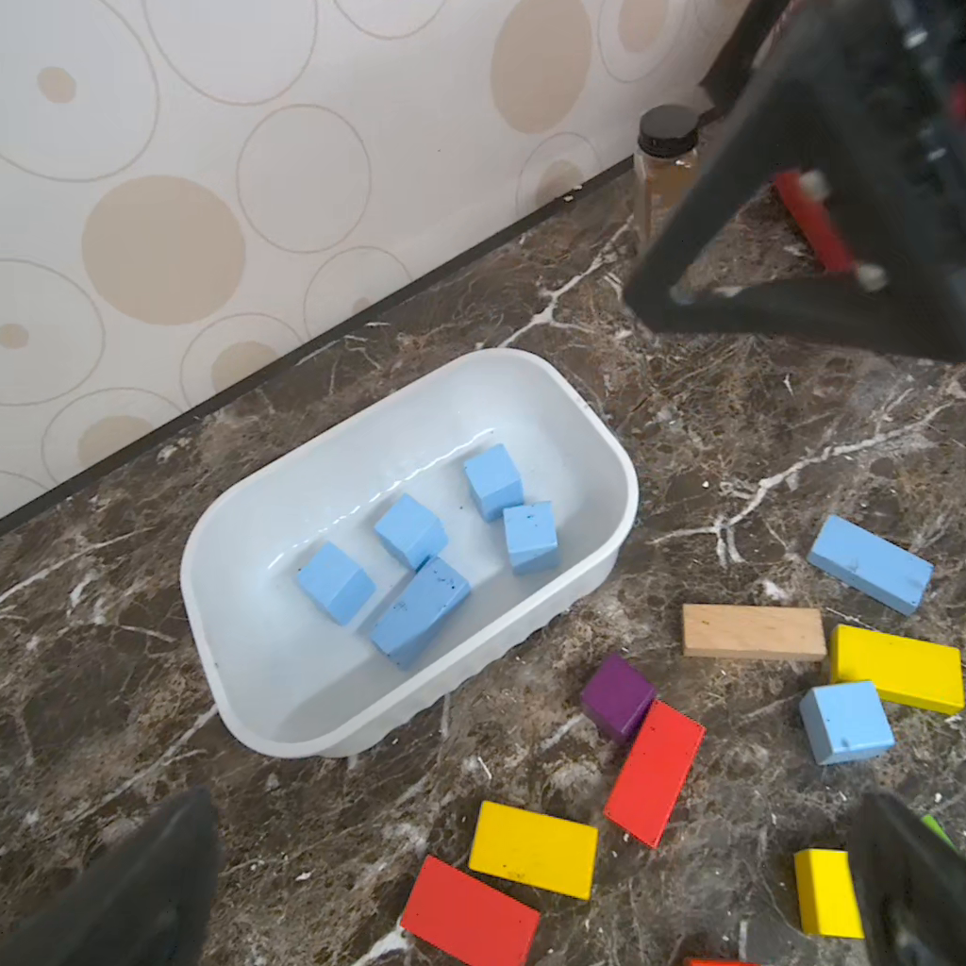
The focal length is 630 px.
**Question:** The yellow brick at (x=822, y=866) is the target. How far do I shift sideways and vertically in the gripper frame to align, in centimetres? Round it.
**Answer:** Right: 13 centimeters, down: 19 centimeters

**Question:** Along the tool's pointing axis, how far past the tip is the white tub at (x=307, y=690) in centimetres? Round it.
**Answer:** ~22 centimeters

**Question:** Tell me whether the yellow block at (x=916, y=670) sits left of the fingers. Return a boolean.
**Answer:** False

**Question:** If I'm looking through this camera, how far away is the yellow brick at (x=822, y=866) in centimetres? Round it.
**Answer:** ~28 centimeters

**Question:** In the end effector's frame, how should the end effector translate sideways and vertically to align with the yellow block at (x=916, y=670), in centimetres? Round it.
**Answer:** Right: 20 centimeters, down: 15 centimeters

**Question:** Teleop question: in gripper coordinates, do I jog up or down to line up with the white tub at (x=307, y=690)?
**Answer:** Down

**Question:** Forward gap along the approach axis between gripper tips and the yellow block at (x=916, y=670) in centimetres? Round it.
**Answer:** ~19 centimeters

